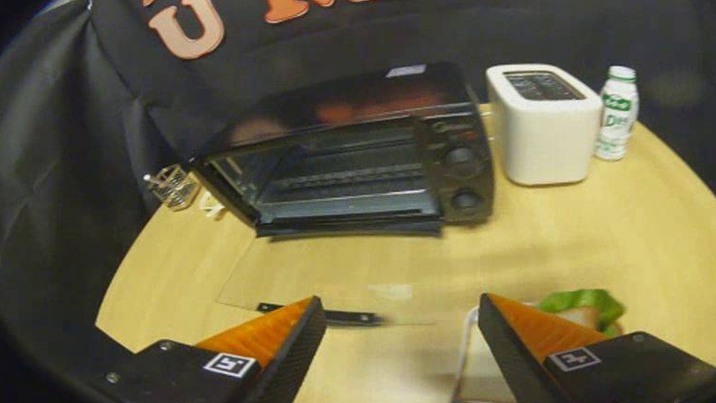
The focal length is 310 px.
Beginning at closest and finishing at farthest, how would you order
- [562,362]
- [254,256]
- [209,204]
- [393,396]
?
1. [562,362]
2. [393,396]
3. [254,256]
4. [209,204]

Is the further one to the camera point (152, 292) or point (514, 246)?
point (152, 292)

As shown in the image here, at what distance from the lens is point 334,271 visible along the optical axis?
0.418 metres

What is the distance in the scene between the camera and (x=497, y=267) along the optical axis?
33.6cm

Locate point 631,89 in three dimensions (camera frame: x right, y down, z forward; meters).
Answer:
(0.401, -0.197, 0.287)

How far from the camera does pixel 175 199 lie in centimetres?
75.5

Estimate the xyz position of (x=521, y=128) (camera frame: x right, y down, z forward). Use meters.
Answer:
(0.196, -0.103, 0.323)

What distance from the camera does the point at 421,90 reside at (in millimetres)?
333

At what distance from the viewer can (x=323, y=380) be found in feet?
0.982

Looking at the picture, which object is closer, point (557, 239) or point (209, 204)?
point (557, 239)

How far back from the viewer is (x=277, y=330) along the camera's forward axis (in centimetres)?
11.3

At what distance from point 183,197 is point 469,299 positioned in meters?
0.770

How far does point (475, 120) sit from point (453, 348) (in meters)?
0.266

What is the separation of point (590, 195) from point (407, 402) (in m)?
0.403

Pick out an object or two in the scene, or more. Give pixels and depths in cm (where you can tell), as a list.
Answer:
- bottle (617,113): 32.1 cm
- tray (467,391)
- round wooden worktop (615,223): 30.8 cm

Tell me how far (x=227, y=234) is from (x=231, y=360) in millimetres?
557

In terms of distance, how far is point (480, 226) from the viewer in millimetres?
389

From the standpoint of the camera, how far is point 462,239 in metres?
0.383
